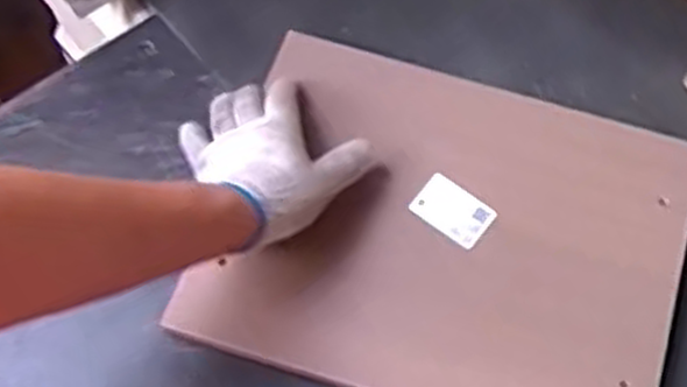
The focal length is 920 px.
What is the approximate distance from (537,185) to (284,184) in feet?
0.697

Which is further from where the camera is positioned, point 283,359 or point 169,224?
point 283,359

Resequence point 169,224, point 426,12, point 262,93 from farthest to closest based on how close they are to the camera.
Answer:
point 426,12 → point 262,93 → point 169,224

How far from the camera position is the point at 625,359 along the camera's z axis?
68.4 cm

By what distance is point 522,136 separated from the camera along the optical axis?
0.768m

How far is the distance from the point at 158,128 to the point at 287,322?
0.205 meters

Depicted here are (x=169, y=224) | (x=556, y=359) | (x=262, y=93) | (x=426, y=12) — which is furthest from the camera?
(x=426, y=12)

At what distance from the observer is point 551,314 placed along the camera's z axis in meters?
0.710

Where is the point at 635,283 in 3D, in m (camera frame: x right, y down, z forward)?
(0.228, 0.071, 0.710)

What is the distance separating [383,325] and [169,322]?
6.46 inches

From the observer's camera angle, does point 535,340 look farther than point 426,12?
No

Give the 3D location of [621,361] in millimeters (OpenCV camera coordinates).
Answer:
(210, 127, 684)

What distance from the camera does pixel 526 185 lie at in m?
0.751

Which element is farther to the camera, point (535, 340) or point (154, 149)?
point (154, 149)

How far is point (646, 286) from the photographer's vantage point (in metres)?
0.709

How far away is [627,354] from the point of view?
68.6 cm

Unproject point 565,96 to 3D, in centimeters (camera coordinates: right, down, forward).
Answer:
(20.2, -8.9, 83.5)

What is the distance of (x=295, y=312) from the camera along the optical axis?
722mm

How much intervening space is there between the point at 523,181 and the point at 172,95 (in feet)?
1.032

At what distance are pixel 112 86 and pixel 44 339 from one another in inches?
9.05

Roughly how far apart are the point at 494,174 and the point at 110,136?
0.328m

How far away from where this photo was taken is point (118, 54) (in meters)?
0.835

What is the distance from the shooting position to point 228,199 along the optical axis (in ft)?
2.082
